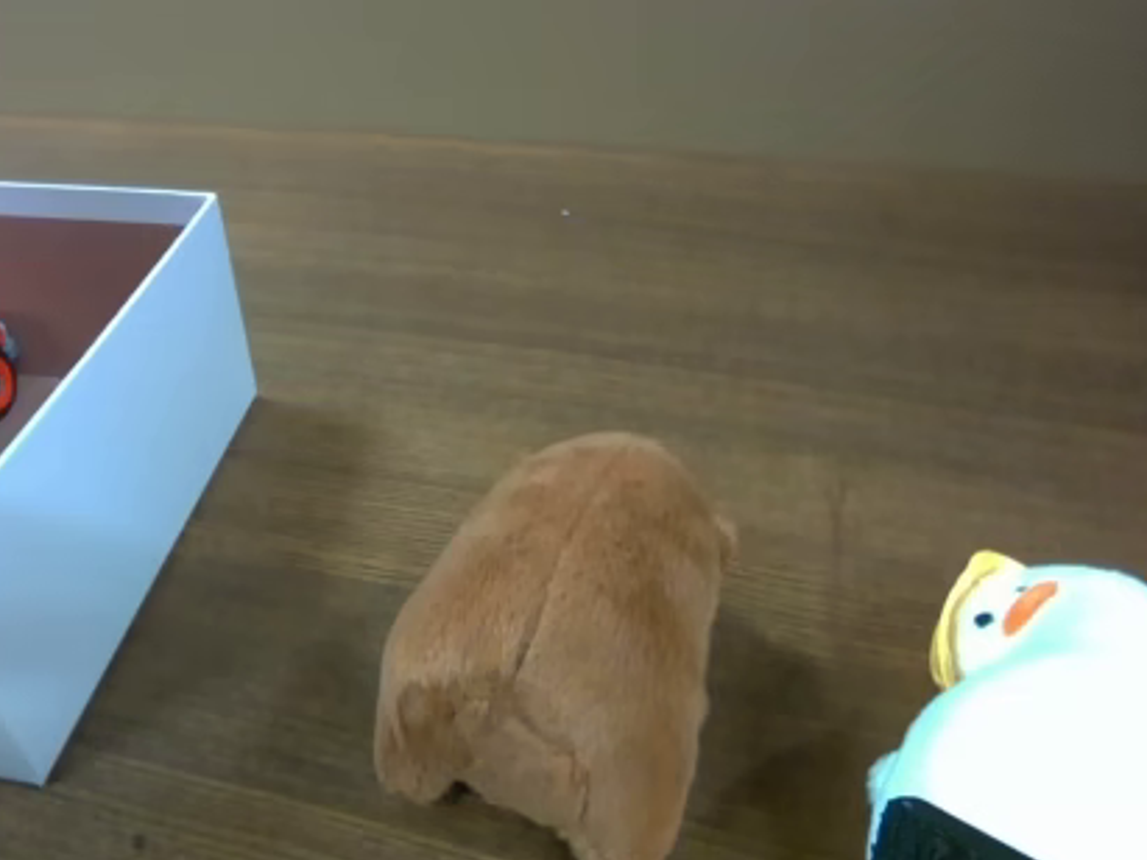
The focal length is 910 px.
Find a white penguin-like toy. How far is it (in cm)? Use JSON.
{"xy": [1137, 766], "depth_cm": 16.9}
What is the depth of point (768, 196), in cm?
52.0
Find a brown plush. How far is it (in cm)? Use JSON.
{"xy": [542, 693], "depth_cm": 19.6}
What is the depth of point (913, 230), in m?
0.487
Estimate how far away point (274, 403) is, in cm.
38.9
